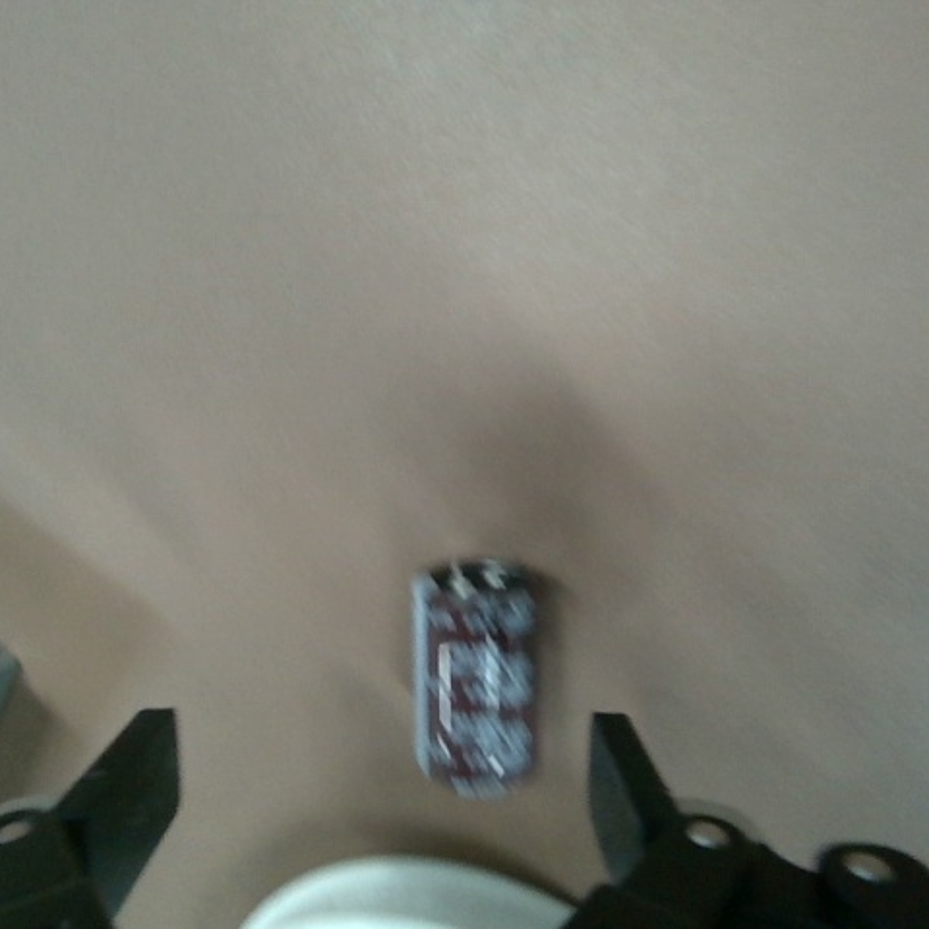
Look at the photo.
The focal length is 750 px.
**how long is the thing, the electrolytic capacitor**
5.4 cm

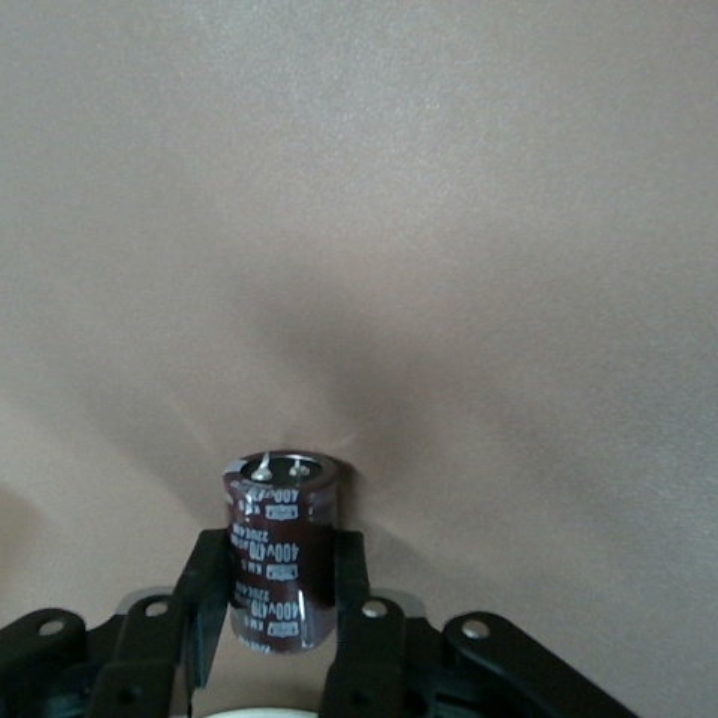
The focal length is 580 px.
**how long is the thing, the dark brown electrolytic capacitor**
5.2 cm

